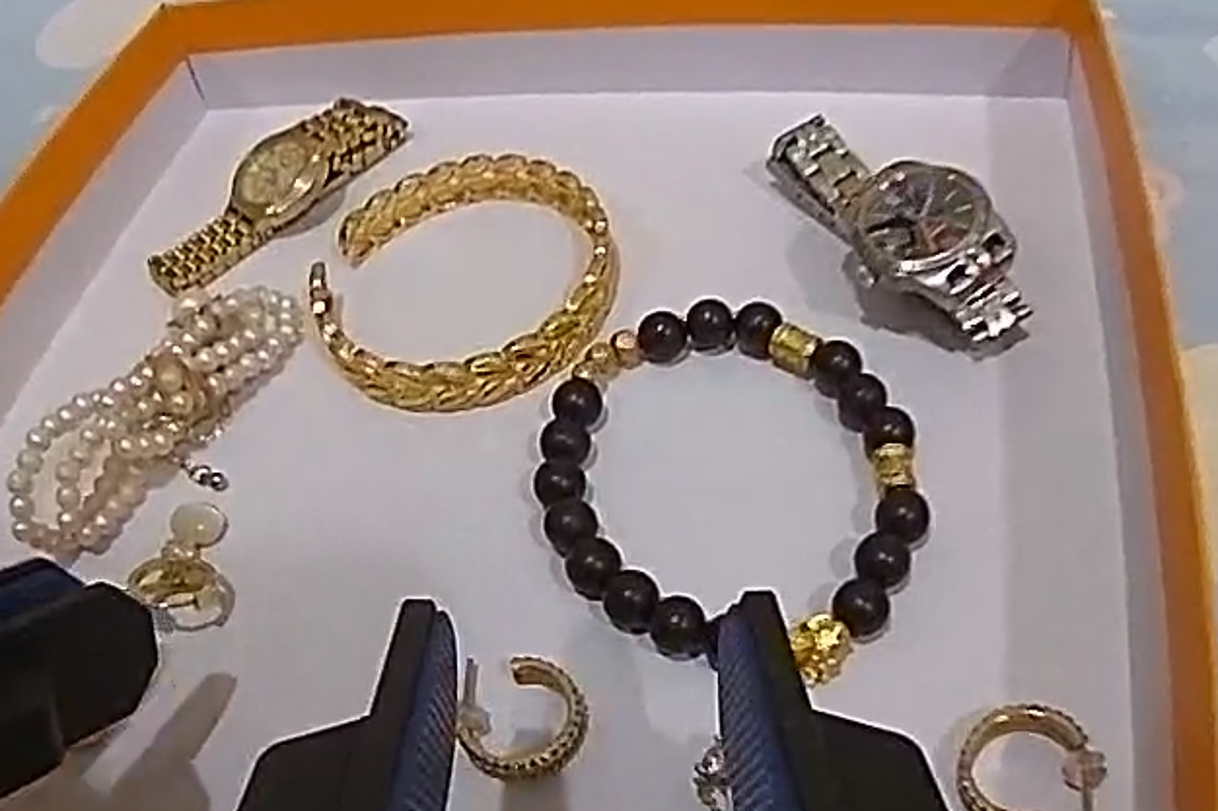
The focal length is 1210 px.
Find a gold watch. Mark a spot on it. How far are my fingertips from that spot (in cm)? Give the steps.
Where the fingertips would meet: pixel (594, 678), depth ≈ 12.9 cm
Gold watch: pixel (281, 181), depth ≈ 24.4 cm
Forward = object depth - fingertip depth = 24.4 - 12.9 = 11.5 cm
Right of the fingertips ≈ -6.4 cm
Down from the fingertips ≈ -7.1 cm
Total distance = √(forward² + right² + down²) = √(11.5² + (-6.4)² + (-7.1)²) = 15.0 cm
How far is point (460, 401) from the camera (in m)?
0.203
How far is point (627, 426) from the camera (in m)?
0.195
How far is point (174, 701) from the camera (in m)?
0.172
